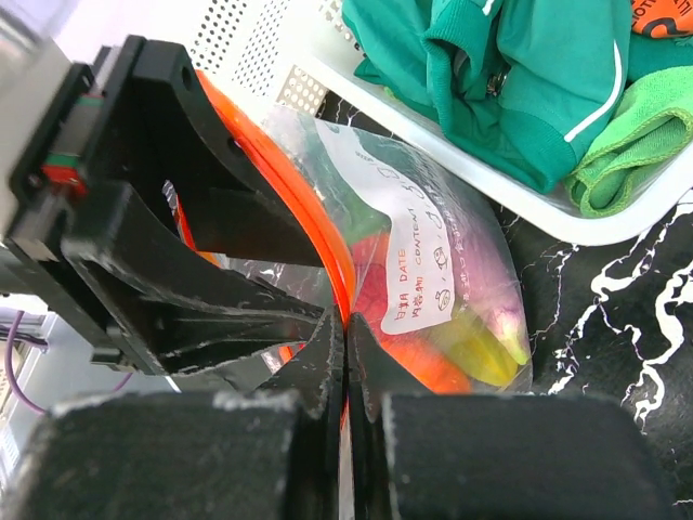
the surface at 677,64 → the surface at 104,264 length (inches): 13.1
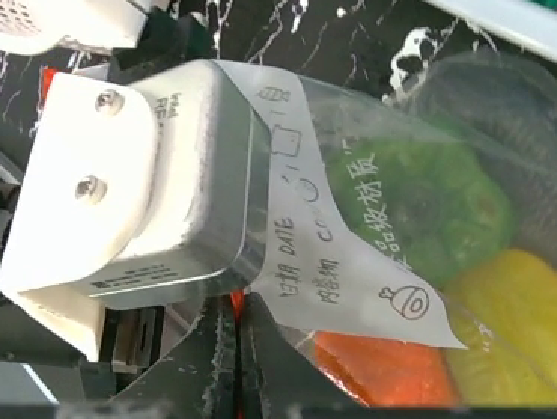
the surface at 187,272 → the surface at 390,79 length (inches): 10.6
